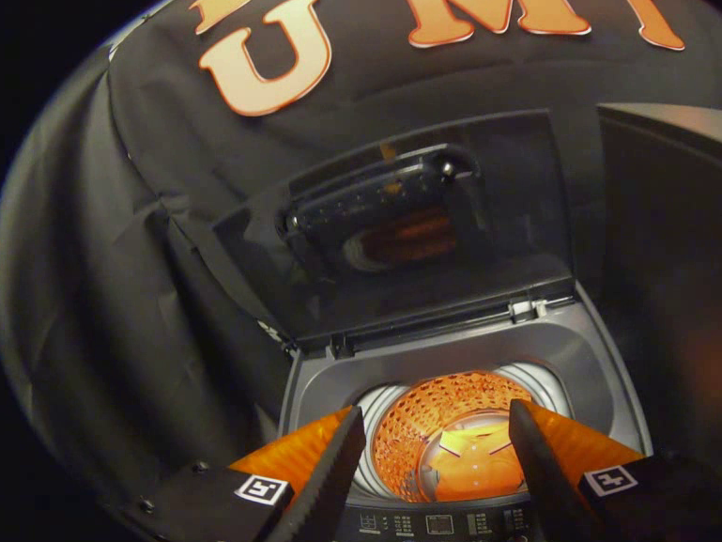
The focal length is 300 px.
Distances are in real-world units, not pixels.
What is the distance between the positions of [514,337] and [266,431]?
89.2cm

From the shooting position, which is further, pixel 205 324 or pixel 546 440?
pixel 205 324

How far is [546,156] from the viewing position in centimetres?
20.9

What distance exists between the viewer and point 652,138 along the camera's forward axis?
10.8 centimetres

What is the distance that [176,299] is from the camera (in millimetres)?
671

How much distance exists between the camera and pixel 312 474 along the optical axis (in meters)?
0.081

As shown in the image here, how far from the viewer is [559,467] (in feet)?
0.202

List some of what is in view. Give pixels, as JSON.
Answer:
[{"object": "top-loading washing machine", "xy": [594, 379]}, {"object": "control panel", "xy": [445, 526]}, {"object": "drum", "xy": [445, 441]}]

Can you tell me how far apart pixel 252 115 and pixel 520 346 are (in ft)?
2.235

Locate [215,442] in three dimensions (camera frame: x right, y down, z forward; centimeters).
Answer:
(-41.6, 48.3, 58.4)

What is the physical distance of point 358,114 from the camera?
0.499m

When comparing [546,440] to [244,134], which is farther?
[244,134]

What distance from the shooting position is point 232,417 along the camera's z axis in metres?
0.709

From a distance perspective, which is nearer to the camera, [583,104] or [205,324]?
[583,104]

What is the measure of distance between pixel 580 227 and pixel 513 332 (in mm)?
438

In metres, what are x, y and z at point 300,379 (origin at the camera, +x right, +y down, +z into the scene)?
(-0.087, 0.161, 0.377)

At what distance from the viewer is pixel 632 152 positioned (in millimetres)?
143

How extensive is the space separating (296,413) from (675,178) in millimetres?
447
